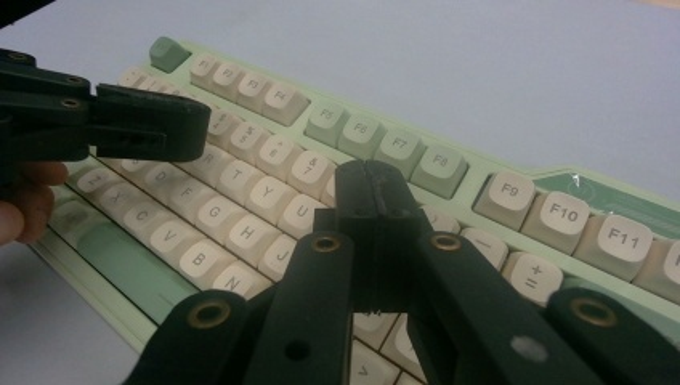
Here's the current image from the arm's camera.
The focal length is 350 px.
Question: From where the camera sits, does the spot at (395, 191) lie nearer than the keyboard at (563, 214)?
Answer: Yes

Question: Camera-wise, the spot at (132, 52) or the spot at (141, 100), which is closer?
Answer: The spot at (141, 100)

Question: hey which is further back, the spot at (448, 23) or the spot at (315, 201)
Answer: The spot at (448, 23)

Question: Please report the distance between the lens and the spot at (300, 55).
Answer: 25.6 centimetres

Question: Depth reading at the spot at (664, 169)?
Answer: 17.3 centimetres

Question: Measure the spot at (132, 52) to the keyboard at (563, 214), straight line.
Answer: 32.1 centimetres

